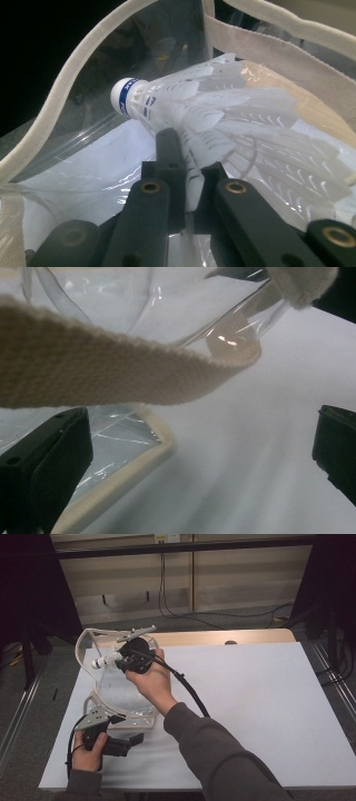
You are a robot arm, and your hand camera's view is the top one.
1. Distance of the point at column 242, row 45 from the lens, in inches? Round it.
The depth is 8 in.
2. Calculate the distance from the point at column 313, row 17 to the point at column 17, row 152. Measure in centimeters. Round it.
About 158 cm apart.
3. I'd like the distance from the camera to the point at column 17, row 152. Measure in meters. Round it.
Around 0.10 m.
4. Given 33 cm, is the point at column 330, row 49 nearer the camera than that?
yes
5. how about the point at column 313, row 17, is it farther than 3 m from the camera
no
